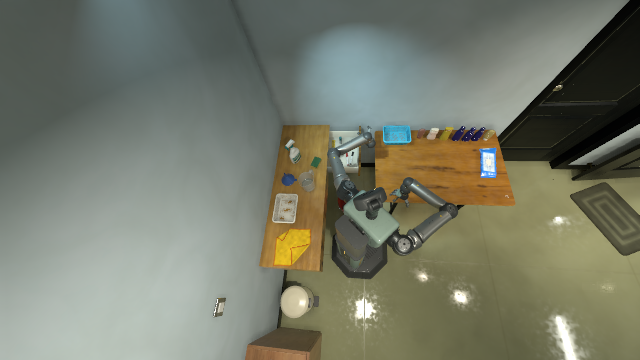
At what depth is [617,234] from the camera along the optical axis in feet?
7.44

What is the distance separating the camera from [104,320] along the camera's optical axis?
65.4 cm

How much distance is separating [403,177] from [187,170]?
1602 millimetres

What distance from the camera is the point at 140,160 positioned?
75.6cm

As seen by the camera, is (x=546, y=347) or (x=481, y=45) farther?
(x=546, y=347)

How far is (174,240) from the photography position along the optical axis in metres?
0.91

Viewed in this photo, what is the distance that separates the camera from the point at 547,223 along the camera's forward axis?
2387mm

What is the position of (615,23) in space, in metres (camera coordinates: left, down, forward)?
(-1.550, -0.821, 1.236)

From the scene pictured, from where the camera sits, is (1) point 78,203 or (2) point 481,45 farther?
(2) point 481,45

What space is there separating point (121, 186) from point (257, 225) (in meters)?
1.06

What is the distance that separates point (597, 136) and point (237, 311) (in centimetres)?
330.1

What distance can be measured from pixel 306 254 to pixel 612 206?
3.13m

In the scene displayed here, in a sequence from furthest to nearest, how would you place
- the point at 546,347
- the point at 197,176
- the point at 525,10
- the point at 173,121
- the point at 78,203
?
the point at 546,347, the point at 525,10, the point at 197,176, the point at 173,121, the point at 78,203

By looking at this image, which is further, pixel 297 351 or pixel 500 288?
pixel 500 288

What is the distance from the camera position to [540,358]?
1965 mm

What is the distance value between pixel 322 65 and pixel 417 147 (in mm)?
1083

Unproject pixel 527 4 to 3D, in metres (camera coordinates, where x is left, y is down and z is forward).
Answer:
(-1.052, -0.890, 1.195)

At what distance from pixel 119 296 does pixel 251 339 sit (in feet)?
3.99

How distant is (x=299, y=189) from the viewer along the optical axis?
6.419ft

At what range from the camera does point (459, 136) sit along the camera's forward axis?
6.544 ft

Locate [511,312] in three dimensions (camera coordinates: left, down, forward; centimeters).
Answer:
(-172.1, 119.1, 211.8)

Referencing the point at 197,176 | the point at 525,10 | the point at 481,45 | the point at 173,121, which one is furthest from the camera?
the point at 481,45

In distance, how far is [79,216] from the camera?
59.0cm
